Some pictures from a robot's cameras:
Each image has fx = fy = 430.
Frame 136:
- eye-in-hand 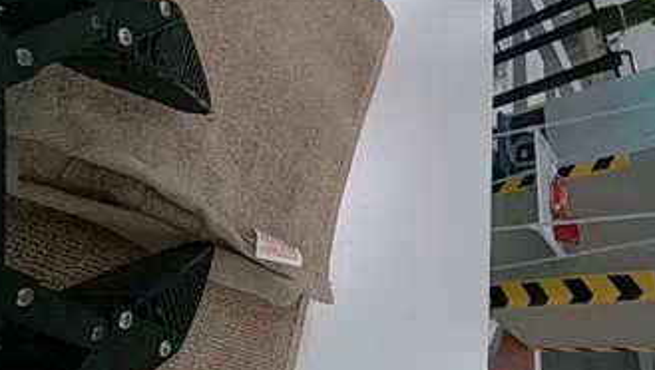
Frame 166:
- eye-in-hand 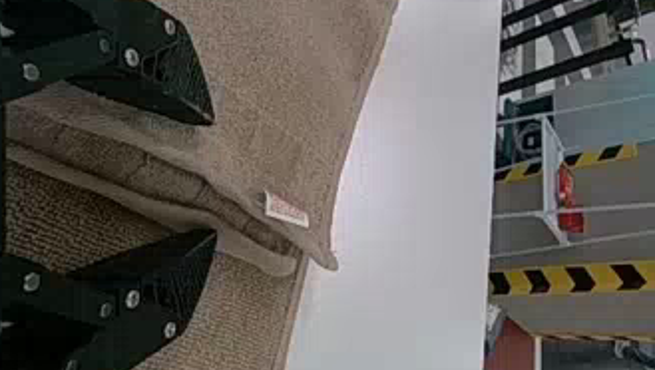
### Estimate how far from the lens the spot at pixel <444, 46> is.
Estimated at 46.7 centimeters.

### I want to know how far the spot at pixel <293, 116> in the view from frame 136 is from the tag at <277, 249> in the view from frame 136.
Best guess: 8.8 centimeters.

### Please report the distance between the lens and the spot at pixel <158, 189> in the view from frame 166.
Looks like 18.8 centimeters.

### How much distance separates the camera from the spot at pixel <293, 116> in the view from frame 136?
Estimated at 26.2 centimeters.

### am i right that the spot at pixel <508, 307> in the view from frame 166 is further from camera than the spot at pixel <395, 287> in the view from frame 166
yes

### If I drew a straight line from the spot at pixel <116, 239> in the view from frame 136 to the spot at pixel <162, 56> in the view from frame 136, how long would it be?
Somewhere around 7.7 centimeters.

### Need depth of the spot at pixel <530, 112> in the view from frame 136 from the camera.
Close to 252.0 centimeters.

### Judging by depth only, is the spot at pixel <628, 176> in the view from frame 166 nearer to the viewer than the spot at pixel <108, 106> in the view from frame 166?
no

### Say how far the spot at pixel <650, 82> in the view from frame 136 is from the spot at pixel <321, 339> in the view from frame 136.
I'd say 256.3 centimeters.

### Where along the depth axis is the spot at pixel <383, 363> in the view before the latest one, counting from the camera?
Maybe 29.1 centimeters.

